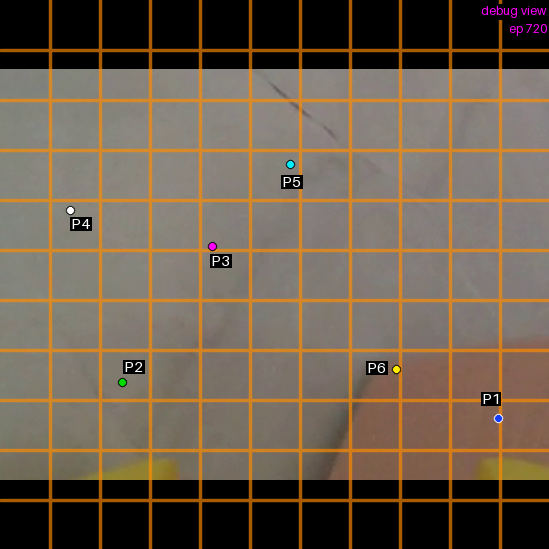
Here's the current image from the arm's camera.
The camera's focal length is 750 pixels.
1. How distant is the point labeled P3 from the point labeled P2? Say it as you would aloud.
twenty-six millimetres
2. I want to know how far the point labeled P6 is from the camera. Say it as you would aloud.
one hundred forty-two millimetres
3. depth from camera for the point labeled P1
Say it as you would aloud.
one hundred twenty-one millimetres
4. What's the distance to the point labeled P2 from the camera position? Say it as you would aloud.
one hundred ten millimetres
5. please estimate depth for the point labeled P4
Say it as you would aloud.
one hundred six millimetres
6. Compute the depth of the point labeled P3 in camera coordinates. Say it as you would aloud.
one hundred twenty-two millimetres
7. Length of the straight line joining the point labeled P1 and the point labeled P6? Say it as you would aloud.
twenty-six millimetres
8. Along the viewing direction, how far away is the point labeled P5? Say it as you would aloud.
one hundred thirty-five millimetres
